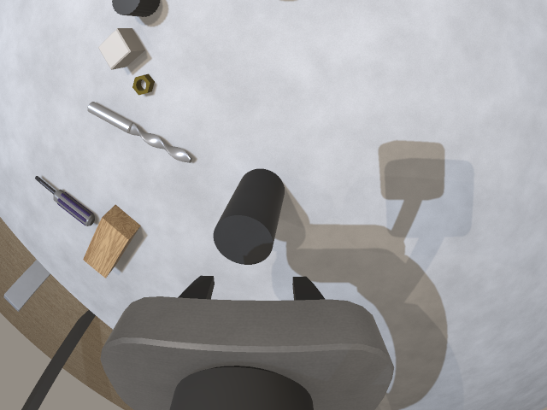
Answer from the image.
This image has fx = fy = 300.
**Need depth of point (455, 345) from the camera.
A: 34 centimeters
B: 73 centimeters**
A

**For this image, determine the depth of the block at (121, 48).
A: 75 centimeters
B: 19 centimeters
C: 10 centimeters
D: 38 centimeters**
B

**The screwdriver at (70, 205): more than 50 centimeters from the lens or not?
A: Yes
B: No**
B

